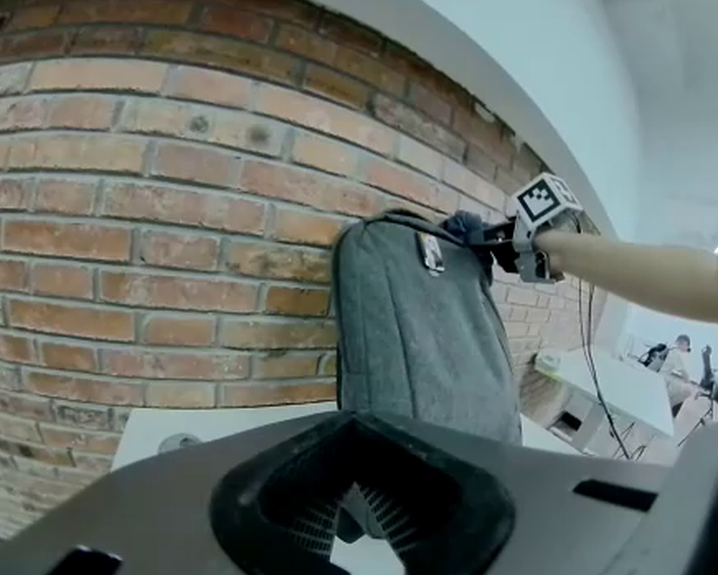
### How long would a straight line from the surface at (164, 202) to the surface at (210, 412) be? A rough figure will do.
A straight line from the surface at (164, 202) to the surface at (210, 412) would be 34 centimetres long.

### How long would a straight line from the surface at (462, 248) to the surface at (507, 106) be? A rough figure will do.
A straight line from the surface at (462, 248) to the surface at (507, 106) would be 33 centimetres long.

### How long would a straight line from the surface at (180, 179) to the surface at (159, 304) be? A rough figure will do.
A straight line from the surface at (180, 179) to the surface at (159, 304) would be 18 centimetres long.

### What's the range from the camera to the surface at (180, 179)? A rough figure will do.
The range from the camera to the surface at (180, 179) is 27 centimetres.

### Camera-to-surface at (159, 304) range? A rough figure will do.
The z-distance from the camera to the surface at (159, 304) is 29 centimetres.

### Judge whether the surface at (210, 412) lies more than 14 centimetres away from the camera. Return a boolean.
True

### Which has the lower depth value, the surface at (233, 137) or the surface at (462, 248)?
In the comparison between the surface at (233, 137) and the surface at (462, 248), the closer to the camera is the surface at (233, 137).

